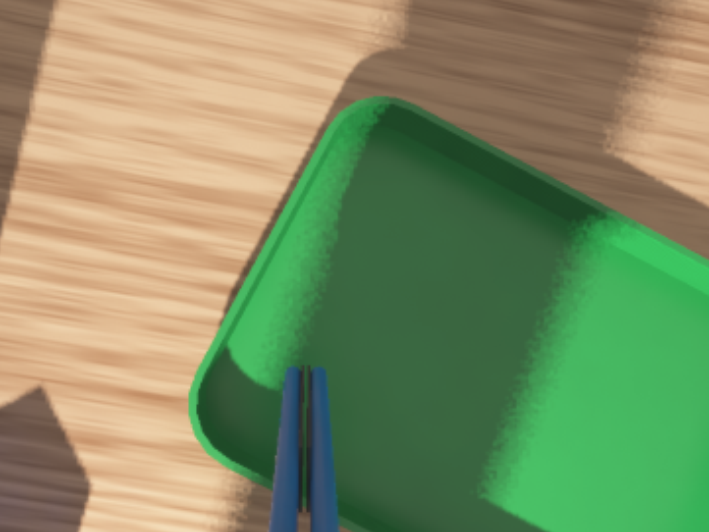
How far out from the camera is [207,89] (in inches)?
8.44

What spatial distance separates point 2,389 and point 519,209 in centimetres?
25.8

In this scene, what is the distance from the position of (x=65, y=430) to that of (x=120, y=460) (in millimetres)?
28

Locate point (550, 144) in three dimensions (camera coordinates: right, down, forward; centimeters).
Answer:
(9.9, -6.1, 23.7)

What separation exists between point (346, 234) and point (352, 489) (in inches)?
4.68

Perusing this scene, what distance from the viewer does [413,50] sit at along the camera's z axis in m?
0.234

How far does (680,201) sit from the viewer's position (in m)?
0.242

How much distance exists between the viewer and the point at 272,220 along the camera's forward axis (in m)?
0.209

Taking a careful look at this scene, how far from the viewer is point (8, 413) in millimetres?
176

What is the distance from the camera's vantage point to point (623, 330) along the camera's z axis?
0.731ft

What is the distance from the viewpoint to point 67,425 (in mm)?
179

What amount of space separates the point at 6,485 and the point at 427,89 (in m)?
0.273

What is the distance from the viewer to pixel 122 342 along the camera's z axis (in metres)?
0.189

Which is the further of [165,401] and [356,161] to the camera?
[356,161]

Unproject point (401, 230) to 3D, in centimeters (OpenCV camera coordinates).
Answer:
(2.2, -1.7, 21.4)

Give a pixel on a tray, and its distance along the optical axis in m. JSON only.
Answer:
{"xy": [523, 389], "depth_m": 0.210}

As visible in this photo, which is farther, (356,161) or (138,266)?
(356,161)
